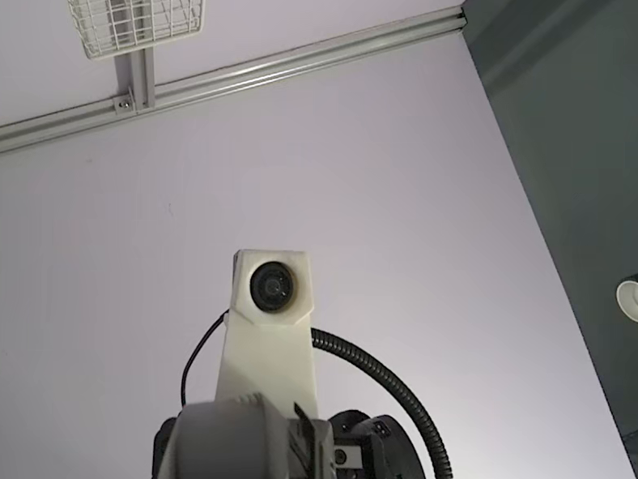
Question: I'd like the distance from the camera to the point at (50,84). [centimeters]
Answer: About 68.6 centimeters.

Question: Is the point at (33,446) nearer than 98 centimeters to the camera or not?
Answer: yes

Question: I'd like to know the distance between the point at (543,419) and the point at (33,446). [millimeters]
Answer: roughly 750 millimeters

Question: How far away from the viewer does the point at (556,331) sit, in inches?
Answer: 36.7 inches.

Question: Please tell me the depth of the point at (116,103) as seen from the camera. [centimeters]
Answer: Its depth is about 78.2 centimeters.

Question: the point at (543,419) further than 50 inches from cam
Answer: no

